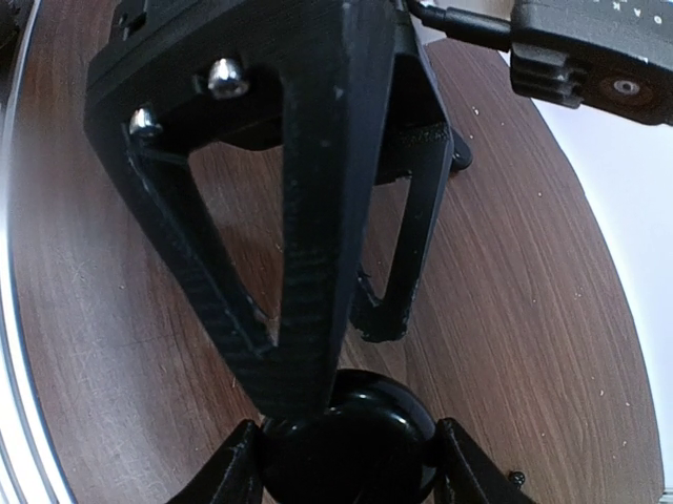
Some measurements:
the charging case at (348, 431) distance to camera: 7 cm
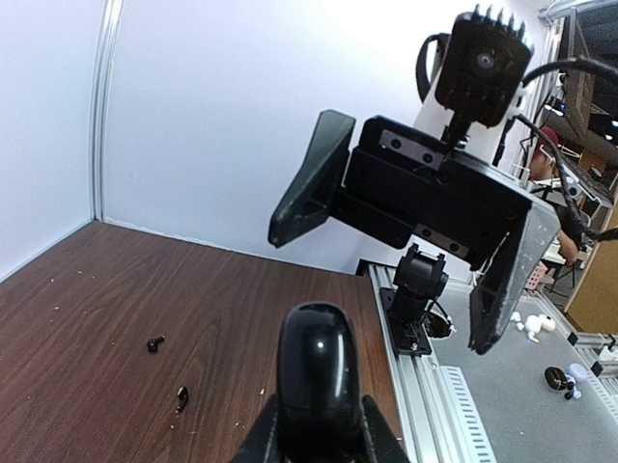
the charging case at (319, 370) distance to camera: 7 cm
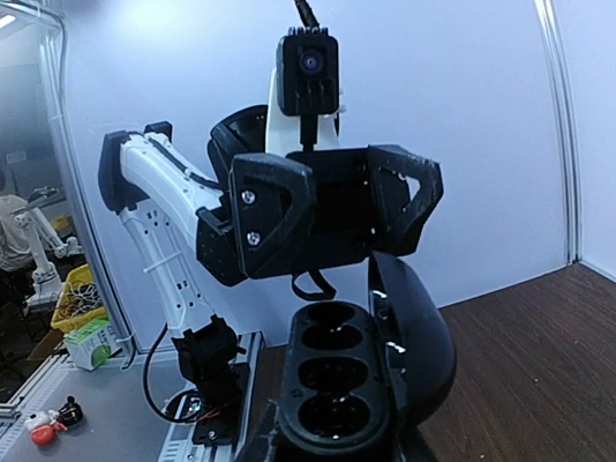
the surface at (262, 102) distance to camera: 67 cm
